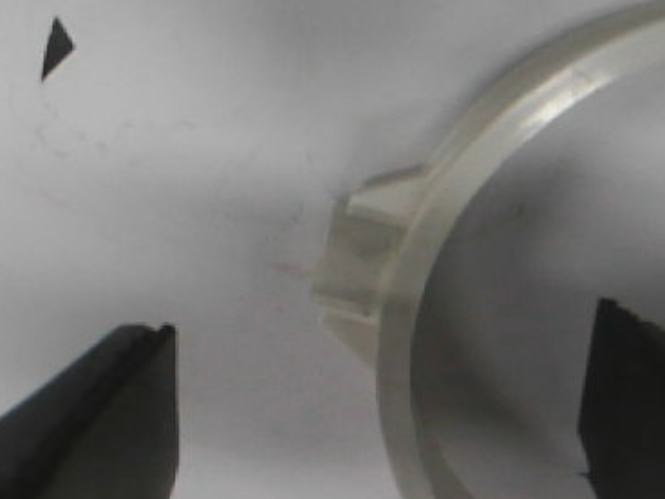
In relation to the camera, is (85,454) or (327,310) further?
(327,310)

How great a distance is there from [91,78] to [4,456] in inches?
3.38

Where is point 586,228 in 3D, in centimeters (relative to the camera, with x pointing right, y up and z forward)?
(4.7, 0.4, 16.0)

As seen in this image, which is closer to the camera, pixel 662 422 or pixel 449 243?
pixel 662 422

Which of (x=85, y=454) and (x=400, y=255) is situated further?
(x=400, y=255)

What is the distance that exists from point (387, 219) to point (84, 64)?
60 mm

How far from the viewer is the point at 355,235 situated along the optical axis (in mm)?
161

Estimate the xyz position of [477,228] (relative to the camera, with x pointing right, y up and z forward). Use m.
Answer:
(0.027, 0.004, 0.161)

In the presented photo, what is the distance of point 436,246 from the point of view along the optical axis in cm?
14.8

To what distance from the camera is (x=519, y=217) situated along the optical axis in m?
0.160

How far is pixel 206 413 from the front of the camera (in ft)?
0.572

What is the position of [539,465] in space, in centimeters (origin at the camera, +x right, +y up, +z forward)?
(4.0, -4.2, 17.6)

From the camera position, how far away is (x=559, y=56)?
5.72 inches

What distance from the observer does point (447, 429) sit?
17.4 cm

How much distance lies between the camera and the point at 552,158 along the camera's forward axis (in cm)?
15.7

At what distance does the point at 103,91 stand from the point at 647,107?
96 mm

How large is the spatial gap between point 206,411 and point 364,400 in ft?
0.099

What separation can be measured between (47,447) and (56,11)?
0.090 meters

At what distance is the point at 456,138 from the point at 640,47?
0.034m

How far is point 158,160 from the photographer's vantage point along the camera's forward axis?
15.9 cm

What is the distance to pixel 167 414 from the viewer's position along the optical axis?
12.1 centimetres
